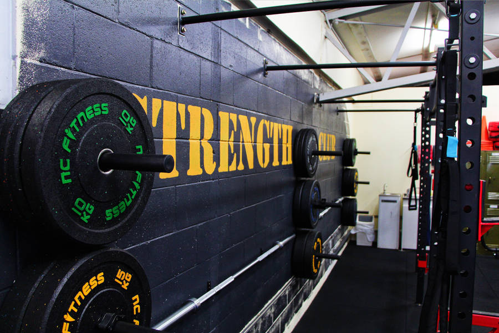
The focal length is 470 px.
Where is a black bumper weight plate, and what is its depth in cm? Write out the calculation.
Pixel: (76, 159)
Endpoints: (84, 243), (87, 79)
Apparent size = √((87 - 84)² + (243 - 79)²) = 164 px
Real size ≈ 45.0 cm
Depth = focal length × real size / apparent size = 470 × 45.0 / 164 = 129.0 cm
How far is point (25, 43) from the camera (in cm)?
129.8
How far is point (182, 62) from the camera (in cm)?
177.8
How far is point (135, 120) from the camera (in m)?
1.40
